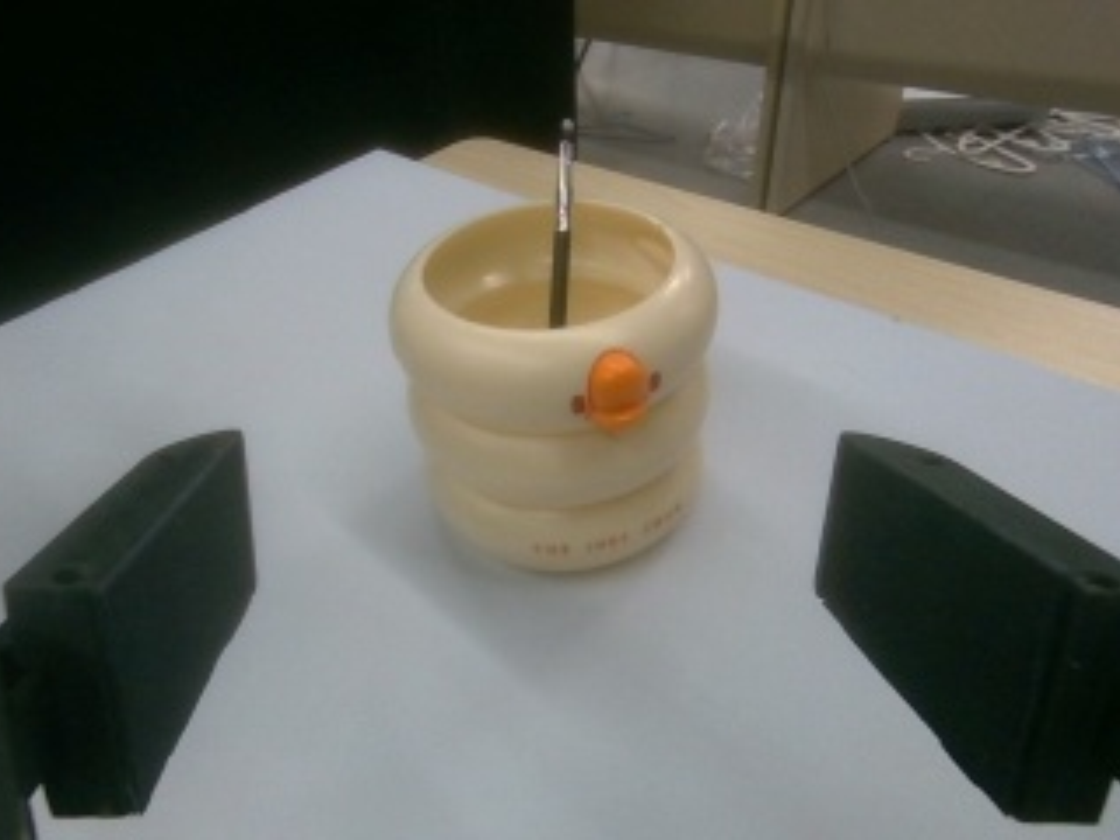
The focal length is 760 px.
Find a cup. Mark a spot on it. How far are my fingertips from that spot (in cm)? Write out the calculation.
Where the fingertips would meet: pixel (523, 478), depth ≈ 11.2 cm
Cup: pixel (554, 411), depth ≈ 21.0 cm
Ahead = object depth - fingertip depth = 21.0 - 11.2 = 9.8 cm
Right of the fingertips ≈ 1.7 cm
Down from the fingertips ≈ -1.1 cm
Straight-line distance = √(ahead² + right² + down²) = √(9.8² + 1.7² + (-1.1)²) = 10.0 cm
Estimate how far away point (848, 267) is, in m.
0.429
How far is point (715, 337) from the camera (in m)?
0.359
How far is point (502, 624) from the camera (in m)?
0.255
